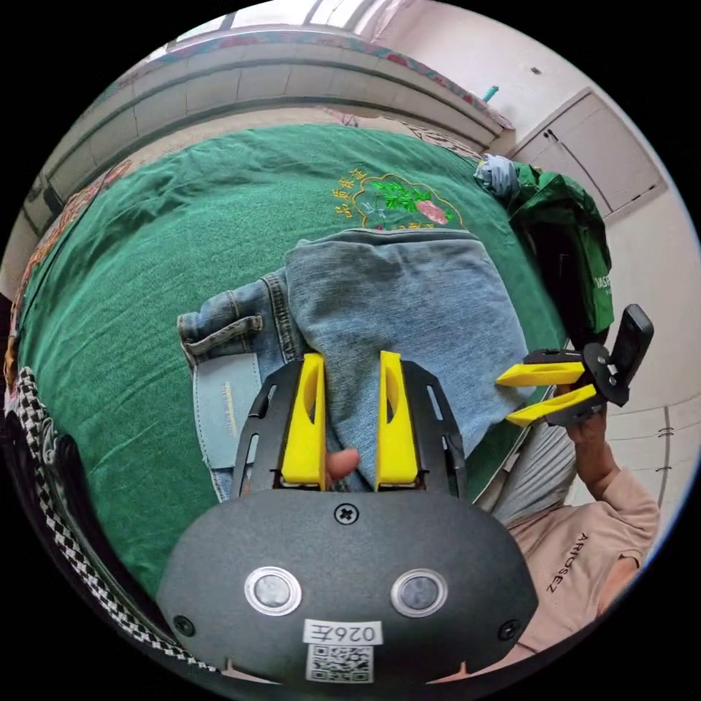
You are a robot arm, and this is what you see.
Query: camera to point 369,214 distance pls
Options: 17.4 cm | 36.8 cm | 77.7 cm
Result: 36.8 cm
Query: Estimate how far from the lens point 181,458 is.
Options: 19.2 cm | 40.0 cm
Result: 19.2 cm
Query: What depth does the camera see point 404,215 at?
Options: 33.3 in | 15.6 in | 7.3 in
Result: 15.6 in
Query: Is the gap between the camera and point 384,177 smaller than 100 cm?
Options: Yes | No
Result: Yes
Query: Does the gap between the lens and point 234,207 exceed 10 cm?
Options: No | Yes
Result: Yes
